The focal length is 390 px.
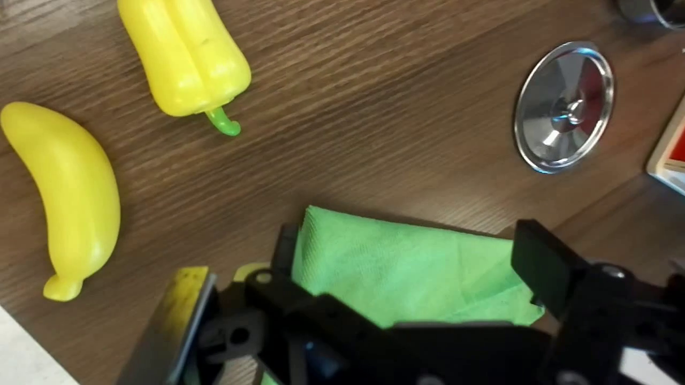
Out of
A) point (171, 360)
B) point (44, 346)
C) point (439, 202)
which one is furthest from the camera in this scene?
point (439, 202)

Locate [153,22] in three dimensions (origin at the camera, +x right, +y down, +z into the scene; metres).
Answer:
(-0.086, -0.077, 0.176)

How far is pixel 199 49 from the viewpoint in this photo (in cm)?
18.3

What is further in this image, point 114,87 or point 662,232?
point 662,232

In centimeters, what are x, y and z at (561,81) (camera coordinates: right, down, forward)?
(15.6, -8.2, 28.3)

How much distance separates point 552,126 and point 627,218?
14.7 cm

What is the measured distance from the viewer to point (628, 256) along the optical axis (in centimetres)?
38.0

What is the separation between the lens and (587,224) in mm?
346

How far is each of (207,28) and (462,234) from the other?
221 millimetres

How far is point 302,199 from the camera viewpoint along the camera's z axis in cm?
25.0

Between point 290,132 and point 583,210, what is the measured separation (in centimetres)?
26.7

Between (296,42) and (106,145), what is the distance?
115mm

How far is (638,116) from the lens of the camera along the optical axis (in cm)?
32.7

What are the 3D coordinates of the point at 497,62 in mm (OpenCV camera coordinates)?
(104, -89, 266)

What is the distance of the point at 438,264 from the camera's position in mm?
297

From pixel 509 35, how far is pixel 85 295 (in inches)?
12.10

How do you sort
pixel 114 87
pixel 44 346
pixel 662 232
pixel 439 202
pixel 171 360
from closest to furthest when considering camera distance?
pixel 171 360 → pixel 114 87 → pixel 44 346 → pixel 439 202 → pixel 662 232

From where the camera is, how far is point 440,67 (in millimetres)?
253

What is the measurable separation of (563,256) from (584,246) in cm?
26.6

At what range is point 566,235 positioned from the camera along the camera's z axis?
0.341 m

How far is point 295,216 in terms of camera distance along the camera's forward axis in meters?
0.252

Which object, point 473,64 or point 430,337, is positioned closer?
point 430,337

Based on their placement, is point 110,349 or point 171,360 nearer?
point 171,360
